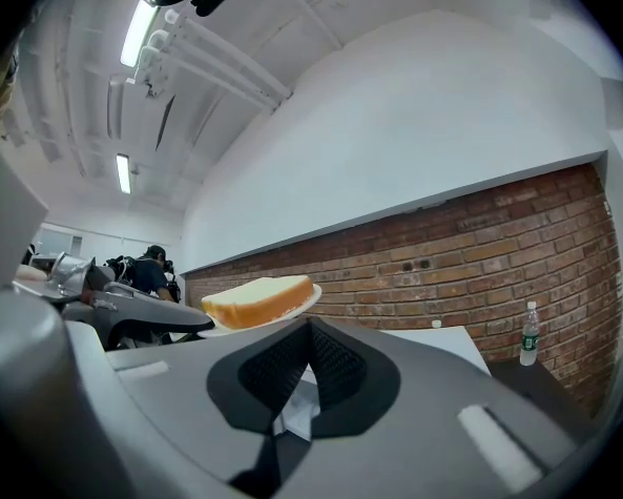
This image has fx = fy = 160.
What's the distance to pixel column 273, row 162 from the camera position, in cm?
108.0 centimeters
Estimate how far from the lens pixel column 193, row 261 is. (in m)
2.211 meters
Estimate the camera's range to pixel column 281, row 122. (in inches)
44.0 inches
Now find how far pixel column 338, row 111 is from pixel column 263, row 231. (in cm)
90.5 centimeters
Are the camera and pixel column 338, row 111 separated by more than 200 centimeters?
no
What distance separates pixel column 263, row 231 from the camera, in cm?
104.5 centimeters
